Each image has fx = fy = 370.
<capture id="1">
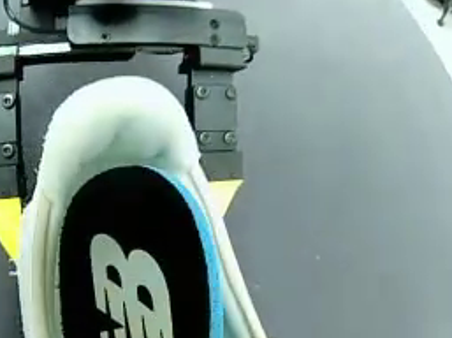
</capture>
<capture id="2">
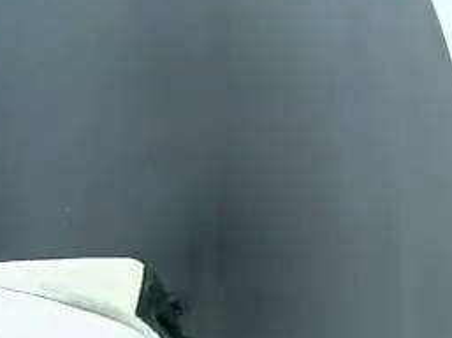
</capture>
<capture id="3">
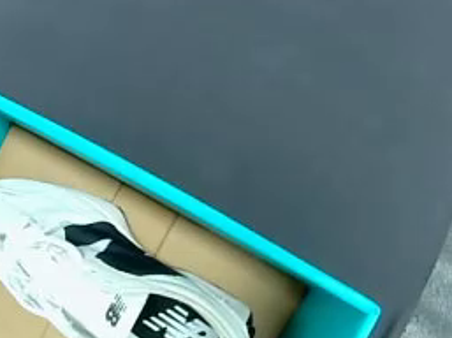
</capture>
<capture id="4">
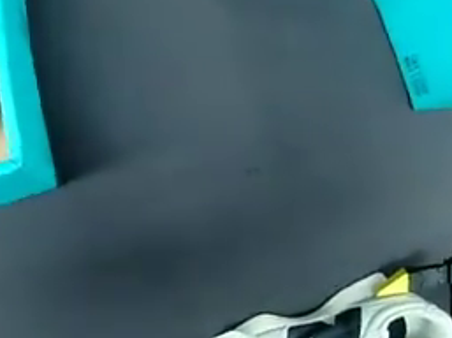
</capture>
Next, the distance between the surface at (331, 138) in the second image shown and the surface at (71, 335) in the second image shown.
36.5 cm
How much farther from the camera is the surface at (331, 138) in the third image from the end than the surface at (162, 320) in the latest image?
6.9 cm
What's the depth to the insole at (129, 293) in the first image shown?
10.8 cm
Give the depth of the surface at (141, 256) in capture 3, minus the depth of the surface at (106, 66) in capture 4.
-5.7 cm
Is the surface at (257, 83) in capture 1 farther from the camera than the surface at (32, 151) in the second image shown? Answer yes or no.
No
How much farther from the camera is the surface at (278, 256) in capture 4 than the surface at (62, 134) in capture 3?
14.3 cm
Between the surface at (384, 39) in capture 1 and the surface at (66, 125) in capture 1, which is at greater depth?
The surface at (384, 39) in capture 1
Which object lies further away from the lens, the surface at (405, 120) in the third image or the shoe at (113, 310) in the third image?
The surface at (405, 120) in the third image
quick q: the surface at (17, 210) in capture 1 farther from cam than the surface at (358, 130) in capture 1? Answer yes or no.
No
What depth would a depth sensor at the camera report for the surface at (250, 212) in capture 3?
36.1 cm
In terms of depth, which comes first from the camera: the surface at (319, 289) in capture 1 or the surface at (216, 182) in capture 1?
The surface at (216, 182) in capture 1
